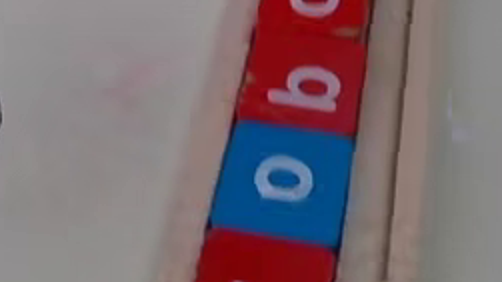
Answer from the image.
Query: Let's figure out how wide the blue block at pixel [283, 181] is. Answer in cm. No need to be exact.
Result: 3 cm
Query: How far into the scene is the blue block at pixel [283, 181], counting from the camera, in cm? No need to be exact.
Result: 19 cm
